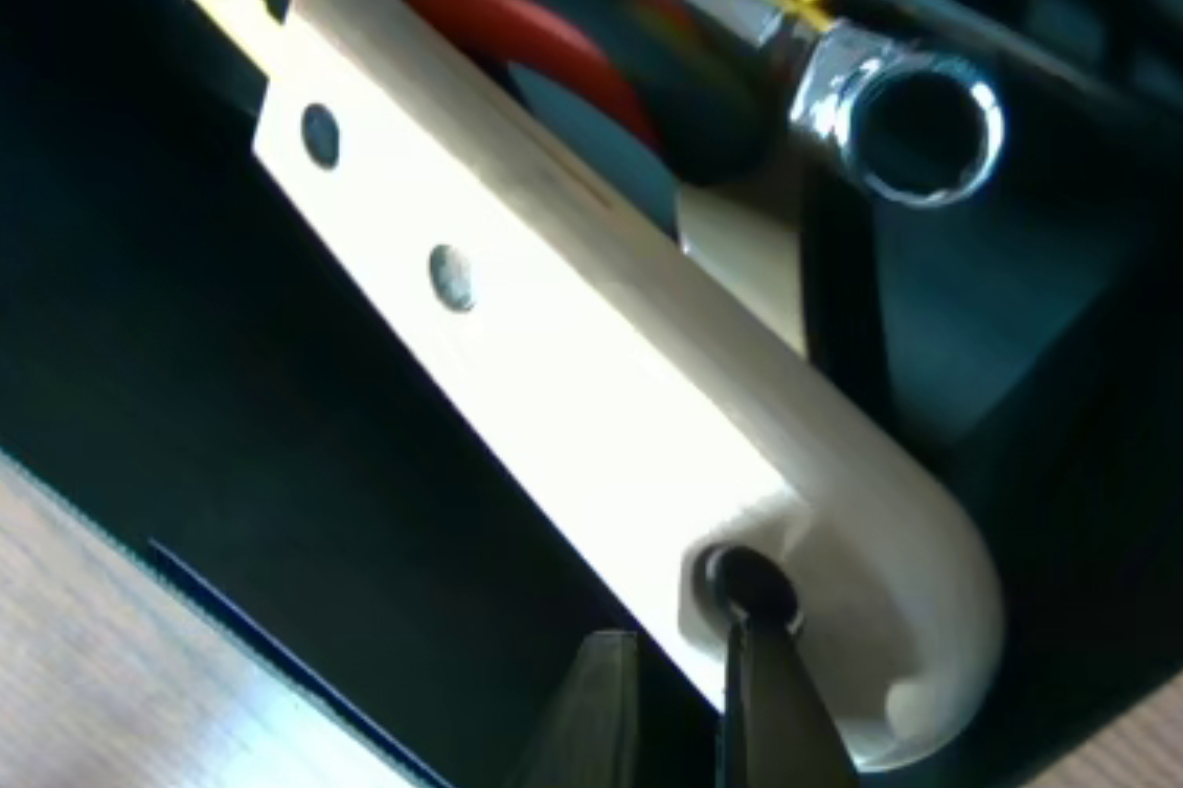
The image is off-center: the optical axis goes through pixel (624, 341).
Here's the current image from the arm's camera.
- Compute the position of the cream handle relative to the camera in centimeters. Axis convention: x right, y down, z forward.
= (-0.5, -0.2, 9.6)
